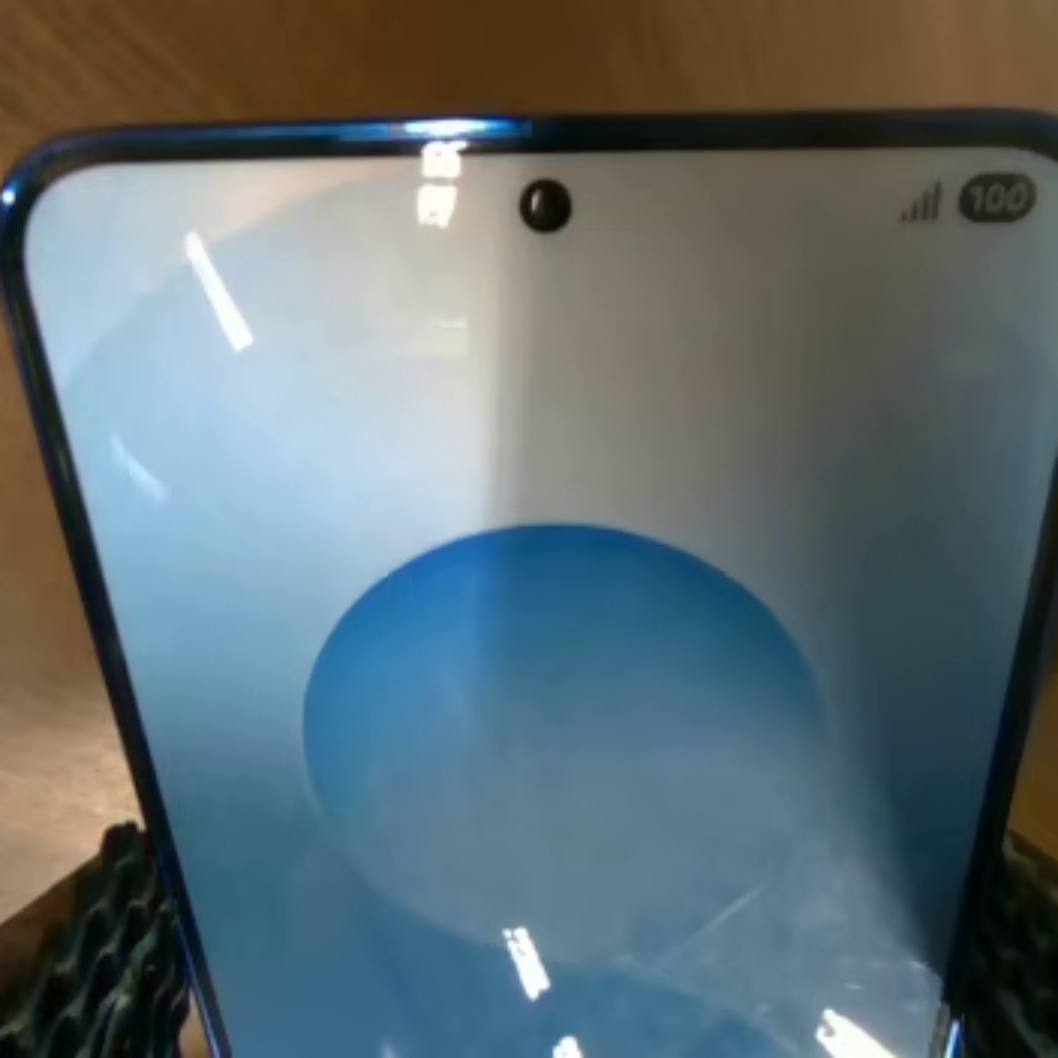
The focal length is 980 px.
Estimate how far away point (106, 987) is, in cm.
7.6
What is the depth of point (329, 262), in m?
0.067
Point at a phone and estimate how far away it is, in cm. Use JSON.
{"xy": [563, 419], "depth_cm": 7.1}
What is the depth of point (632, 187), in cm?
6.5
